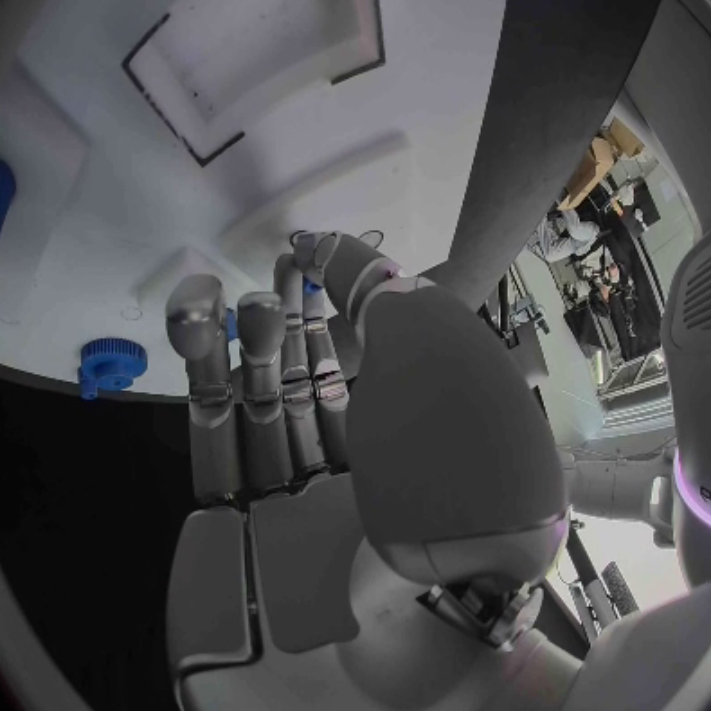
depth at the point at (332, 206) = 12.1 cm
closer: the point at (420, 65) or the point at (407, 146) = the point at (420, 65)
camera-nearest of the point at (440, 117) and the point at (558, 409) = the point at (440, 117)
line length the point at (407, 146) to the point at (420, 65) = 3.6 cm
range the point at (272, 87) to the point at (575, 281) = 373.7 cm
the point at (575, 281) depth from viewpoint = 230.1 cm
